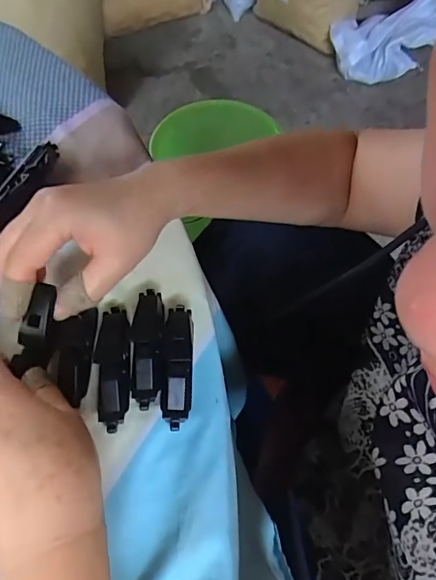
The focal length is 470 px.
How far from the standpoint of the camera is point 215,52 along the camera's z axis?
1859mm

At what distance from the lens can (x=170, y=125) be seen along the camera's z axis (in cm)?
117.3

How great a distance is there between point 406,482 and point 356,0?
77.27 inches

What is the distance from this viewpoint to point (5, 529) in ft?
0.666

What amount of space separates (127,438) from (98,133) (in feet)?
0.854

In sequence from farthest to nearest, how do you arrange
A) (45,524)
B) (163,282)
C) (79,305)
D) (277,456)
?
1. (277,456)
2. (163,282)
3. (79,305)
4. (45,524)

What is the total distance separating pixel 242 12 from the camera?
1925 mm

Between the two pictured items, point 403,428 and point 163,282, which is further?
point 163,282

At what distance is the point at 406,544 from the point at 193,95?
185.5 cm

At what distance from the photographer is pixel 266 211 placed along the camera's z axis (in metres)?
0.374

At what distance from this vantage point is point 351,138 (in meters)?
0.385

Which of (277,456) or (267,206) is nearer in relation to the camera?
(267,206)

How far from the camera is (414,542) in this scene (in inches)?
9.73

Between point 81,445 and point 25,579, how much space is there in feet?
0.189

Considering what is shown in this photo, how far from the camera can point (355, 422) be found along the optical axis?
410mm

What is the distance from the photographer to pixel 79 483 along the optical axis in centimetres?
21.5

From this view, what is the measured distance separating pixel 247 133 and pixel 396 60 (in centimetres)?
77.7

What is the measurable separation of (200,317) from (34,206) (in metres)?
0.126

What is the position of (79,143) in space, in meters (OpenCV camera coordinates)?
(-0.120, -0.127, 0.402)

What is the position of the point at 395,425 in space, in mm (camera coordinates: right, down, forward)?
(116, 88, 304)

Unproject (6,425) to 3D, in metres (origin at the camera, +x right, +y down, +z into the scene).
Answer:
(-0.098, 0.063, 0.217)

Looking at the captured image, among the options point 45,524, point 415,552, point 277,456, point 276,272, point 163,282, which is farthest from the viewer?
point 277,456
